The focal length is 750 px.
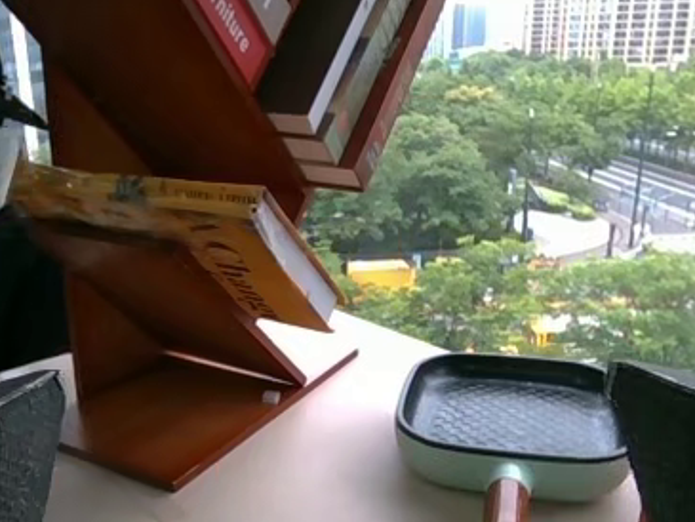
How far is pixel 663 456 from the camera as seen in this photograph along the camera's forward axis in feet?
0.30

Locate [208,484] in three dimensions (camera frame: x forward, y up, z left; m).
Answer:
(0.497, -0.152, 0.095)

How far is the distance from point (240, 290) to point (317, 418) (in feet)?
0.42

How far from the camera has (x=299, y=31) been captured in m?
0.56

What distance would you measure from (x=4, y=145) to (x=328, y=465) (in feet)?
0.99

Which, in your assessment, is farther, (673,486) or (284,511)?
(284,511)

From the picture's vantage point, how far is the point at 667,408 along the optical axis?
0.297 ft

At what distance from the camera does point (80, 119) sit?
22.62 inches

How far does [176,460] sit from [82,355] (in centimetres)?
15.3

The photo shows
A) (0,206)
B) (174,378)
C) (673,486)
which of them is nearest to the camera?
(673,486)

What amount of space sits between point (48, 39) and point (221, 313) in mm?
238

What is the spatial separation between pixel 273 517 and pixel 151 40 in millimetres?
319

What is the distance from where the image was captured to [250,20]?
50.6cm

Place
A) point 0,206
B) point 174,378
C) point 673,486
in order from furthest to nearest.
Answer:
point 174,378, point 0,206, point 673,486

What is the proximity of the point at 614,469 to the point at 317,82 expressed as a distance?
32.1 centimetres

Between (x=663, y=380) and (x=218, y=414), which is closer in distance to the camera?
(x=663, y=380)

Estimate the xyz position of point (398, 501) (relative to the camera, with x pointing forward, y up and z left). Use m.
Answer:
(0.486, -0.157, -0.033)

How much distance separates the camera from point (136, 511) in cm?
46.6

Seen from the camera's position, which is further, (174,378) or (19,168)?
(174,378)

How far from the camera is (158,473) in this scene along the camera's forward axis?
50.8 centimetres

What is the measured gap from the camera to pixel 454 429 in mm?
553

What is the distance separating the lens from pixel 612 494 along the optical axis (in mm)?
489

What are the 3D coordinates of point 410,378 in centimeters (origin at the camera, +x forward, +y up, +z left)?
(59.2, -9.2, -4.8)
